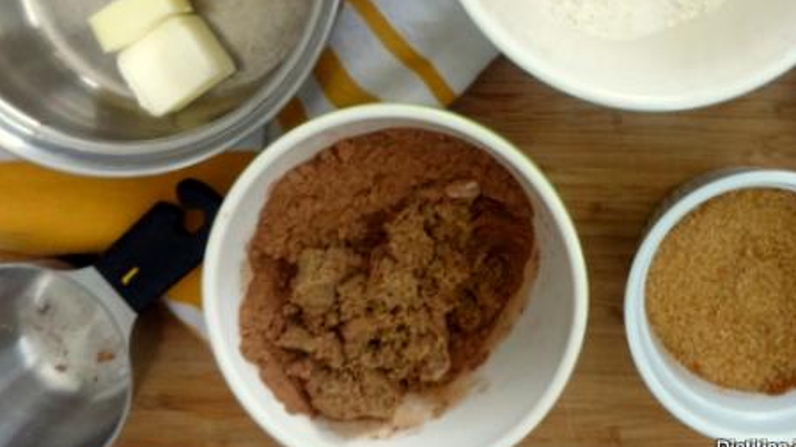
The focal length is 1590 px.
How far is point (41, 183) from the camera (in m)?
0.540
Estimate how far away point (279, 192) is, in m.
0.501
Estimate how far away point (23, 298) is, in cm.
54.6
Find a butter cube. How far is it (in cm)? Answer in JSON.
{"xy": [174, 64], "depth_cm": 53.5}
